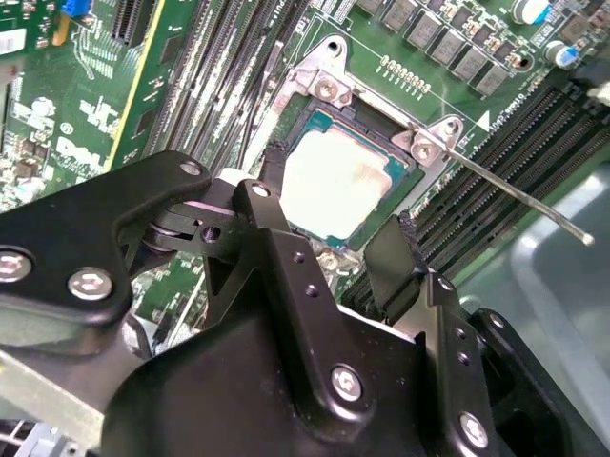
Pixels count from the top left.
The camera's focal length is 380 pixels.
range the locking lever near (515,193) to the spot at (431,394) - 6.9 cm
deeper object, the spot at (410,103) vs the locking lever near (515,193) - The spot at (410,103)
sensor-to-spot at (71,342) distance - 5.7 cm
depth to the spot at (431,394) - 7.3 cm
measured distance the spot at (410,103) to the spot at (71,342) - 13.6 cm
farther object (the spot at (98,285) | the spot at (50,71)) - The spot at (50,71)
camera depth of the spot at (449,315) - 9.8 cm
